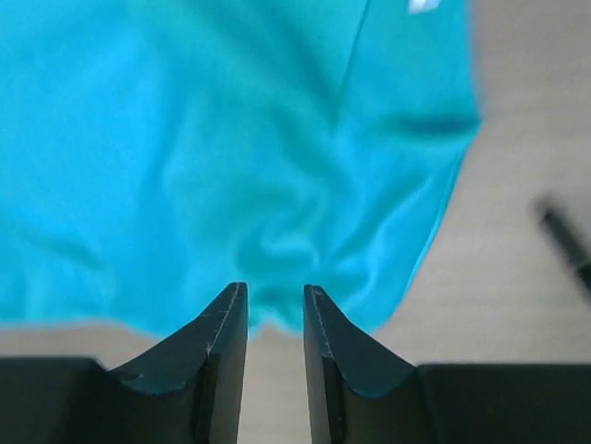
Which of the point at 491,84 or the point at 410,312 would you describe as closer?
the point at 491,84

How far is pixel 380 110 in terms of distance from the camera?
270 mm

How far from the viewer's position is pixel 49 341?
0.43 metres

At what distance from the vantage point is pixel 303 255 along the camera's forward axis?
0.31m

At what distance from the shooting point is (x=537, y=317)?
0.960 feet

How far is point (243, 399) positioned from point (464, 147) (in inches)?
10.66

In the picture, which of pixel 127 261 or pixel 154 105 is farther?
pixel 127 261

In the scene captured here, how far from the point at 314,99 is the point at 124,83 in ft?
0.43

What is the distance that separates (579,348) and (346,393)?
0.30 m

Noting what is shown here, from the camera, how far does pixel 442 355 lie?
32.2 centimetres

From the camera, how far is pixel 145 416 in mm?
47

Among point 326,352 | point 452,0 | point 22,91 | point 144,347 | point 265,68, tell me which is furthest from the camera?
point 144,347

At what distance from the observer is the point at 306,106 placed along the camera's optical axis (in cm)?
27.9

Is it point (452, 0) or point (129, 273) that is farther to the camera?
point (129, 273)

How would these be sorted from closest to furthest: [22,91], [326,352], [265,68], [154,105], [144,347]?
1. [326,352]
2. [265,68]
3. [154,105]
4. [22,91]
5. [144,347]

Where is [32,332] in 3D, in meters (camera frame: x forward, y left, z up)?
(0.434, 0.258, -0.108)

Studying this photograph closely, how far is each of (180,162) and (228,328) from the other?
0.748ft

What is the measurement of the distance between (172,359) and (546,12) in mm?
250

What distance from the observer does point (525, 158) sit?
26.2cm

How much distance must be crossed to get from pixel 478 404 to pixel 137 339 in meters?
0.40

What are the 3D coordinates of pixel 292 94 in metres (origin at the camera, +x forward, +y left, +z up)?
(0.278, 0.002, 0.077)

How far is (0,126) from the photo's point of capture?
346 millimetres

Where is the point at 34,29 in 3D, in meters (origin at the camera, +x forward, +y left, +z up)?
(0.304, 0.176, 0.129)
